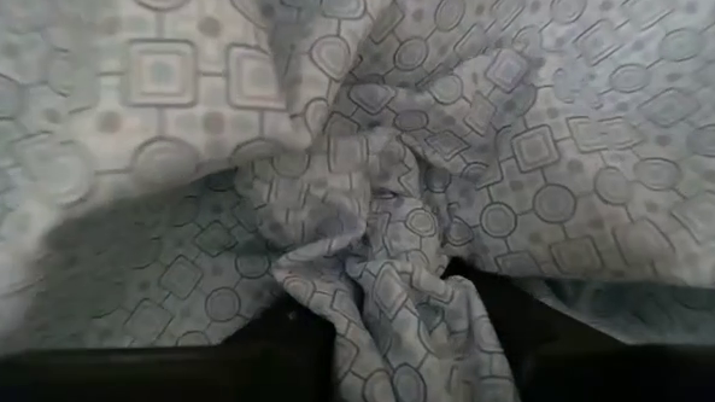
viewer distance to point (445, 283) (cm): 8.1
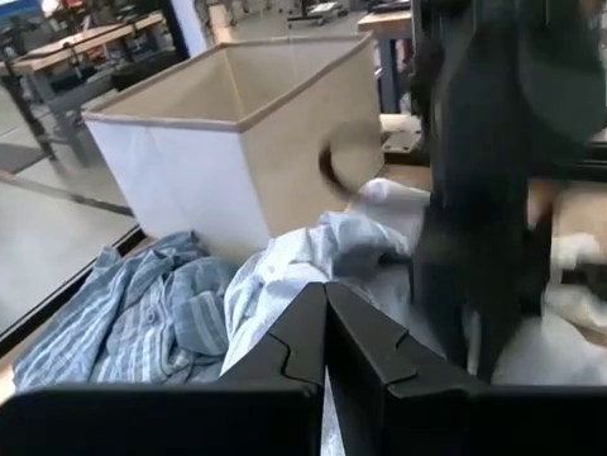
viewer distance to point (33, 251) (cm): 232.2
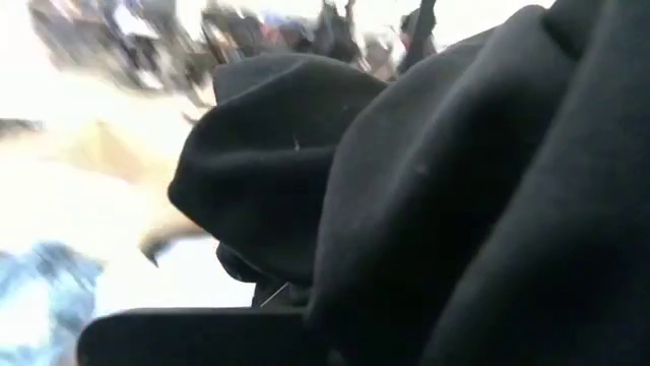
viewer distance to point (56, 292) (cm): 47.1
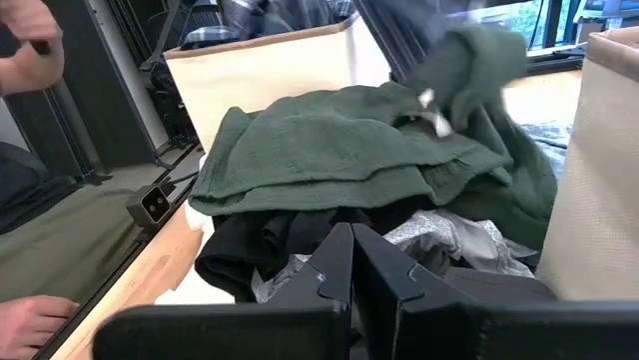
viewer distance to point (381, 242) (cm): 8.8
